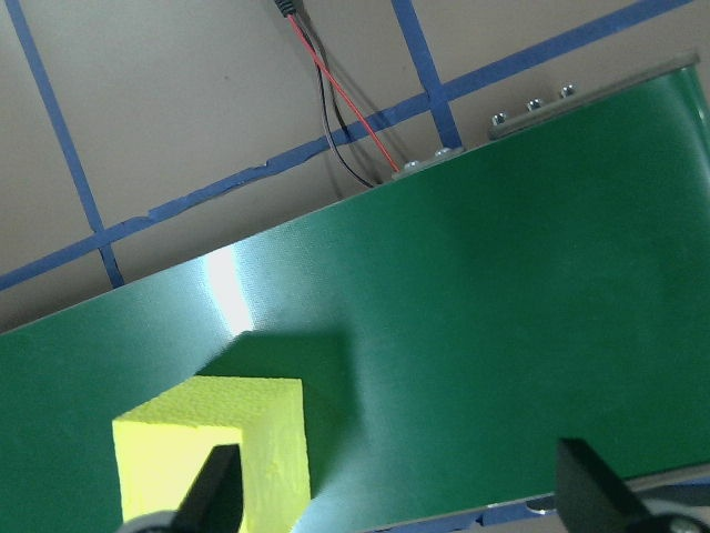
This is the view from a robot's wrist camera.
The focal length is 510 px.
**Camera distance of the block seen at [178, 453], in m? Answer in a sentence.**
Measured from the camera, the block seen at [178, 453] is 0.200 meters away.

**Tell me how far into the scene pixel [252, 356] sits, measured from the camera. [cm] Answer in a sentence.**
The distance between the lens and pixel [252, 356] is 24.7 centimeters.

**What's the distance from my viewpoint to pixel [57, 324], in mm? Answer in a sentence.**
From where the picture was taken, pixel [57, 324] is about 274 millimeters away.

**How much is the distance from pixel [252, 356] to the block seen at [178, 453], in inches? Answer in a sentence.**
Going straight from pixel [252, 356] to the block seen at [178, 453] covers 2.3 inches.

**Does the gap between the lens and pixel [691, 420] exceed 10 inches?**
No.

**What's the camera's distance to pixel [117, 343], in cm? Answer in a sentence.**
The depth of pixel [117, 343] is 26.6 centimeters.

